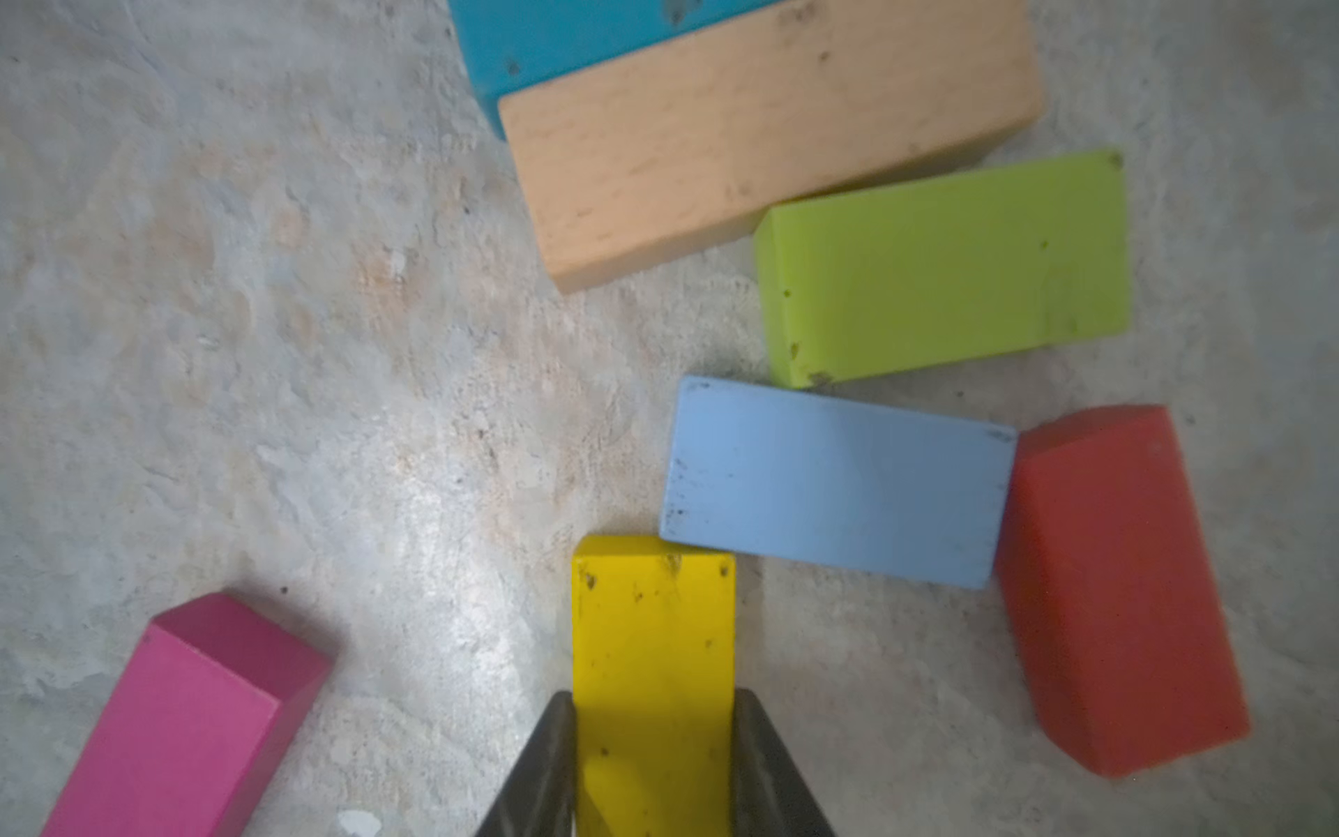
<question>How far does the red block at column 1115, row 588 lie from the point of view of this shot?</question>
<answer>3.3 in</answer>
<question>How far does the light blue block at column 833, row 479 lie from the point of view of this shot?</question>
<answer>3.3 in</answer>
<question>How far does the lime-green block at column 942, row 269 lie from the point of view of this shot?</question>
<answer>3.2 in</answer>
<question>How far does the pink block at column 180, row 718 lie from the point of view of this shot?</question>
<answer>3.5 in</answer>
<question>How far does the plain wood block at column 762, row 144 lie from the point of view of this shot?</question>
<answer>3.2 in</answer>
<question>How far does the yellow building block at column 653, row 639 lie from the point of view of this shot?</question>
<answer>3.3 in</answer>
